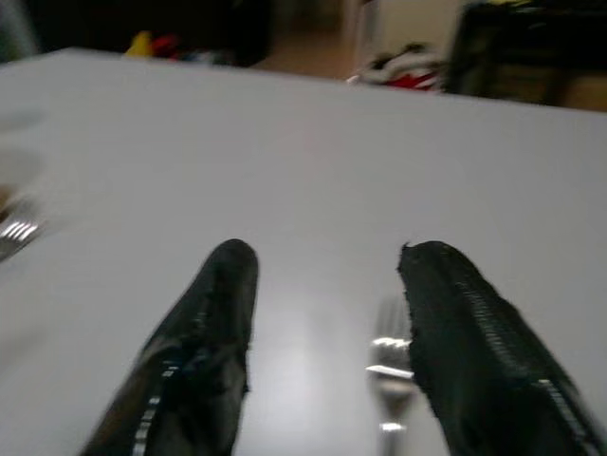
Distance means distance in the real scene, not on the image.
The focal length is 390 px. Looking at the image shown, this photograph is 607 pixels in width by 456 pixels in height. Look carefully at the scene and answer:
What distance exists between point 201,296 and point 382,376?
0.17m

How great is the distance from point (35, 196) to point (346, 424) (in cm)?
35.9

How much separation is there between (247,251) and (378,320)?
0.17 m

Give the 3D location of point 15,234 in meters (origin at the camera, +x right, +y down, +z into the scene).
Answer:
(-0.237, 0.008, 0.312)

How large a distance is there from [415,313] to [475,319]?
20 mm

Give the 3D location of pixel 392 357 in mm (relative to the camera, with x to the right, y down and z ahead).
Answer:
(50, 76, 216)

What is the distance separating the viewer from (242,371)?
0.08 metres

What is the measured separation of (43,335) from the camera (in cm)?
23.6

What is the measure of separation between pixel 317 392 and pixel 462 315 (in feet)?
0.50

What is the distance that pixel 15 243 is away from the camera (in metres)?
0.30

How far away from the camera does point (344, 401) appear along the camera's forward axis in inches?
7.73

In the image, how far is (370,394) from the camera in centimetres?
20.0

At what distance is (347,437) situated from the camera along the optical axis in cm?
18.2

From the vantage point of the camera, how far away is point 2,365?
21.9 centimetres

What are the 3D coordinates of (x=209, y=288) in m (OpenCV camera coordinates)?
(-0.018, 0.012, 0.073)

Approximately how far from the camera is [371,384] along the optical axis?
8.02 inches

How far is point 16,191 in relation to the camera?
0.38 m
